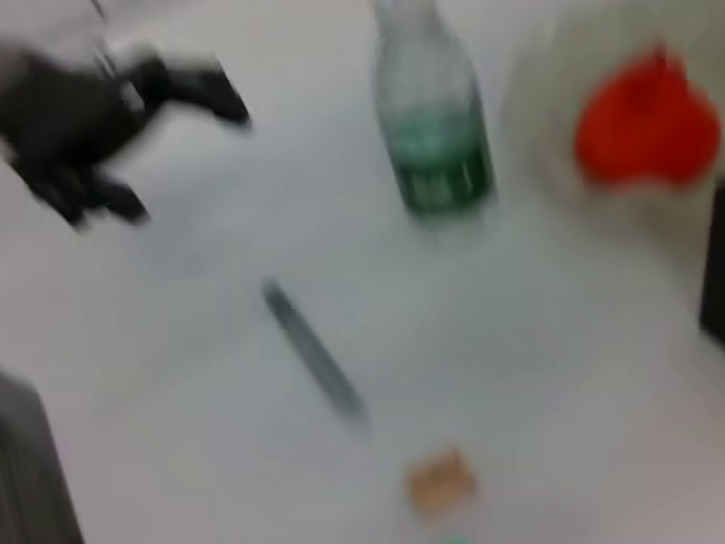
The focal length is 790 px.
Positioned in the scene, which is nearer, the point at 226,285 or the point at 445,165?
the point at 445,165

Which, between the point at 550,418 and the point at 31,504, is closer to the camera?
the point at 550,418

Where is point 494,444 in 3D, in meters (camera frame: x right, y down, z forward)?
(0.068, 0.088, 0.402)

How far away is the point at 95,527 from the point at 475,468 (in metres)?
0.208

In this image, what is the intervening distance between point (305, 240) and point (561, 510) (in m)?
0.253

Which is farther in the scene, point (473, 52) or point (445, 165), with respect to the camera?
point (473, 52)

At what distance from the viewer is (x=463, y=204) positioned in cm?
46.8

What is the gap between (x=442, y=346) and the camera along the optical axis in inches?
17.73

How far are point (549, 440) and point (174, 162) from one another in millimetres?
387

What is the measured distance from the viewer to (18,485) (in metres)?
1.295

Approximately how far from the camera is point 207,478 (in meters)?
0.433

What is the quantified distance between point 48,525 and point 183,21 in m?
0.826

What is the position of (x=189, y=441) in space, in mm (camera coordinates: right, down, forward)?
(-98, 97, 452)

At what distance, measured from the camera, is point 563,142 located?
0.499 m

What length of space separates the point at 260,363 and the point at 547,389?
6.73 inches

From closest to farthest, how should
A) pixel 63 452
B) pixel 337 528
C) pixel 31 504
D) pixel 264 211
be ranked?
pixel 337 528, pixel 63 452, pixel 264 211, pixel 31 504

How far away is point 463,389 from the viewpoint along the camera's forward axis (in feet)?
1.403

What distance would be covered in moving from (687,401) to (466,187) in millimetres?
168

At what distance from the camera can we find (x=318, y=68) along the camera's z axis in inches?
26.92

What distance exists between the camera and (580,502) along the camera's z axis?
37.1cm

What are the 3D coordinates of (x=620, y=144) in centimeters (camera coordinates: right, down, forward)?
(15.2, -7.5, 46.6)

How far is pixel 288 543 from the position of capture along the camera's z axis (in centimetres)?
39.6

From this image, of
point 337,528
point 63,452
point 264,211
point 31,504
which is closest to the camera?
point 337,528
